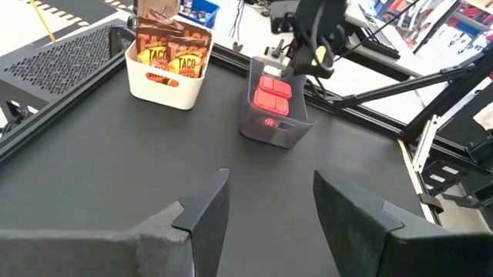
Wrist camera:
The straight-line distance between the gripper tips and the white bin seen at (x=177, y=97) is 39.0 cm.
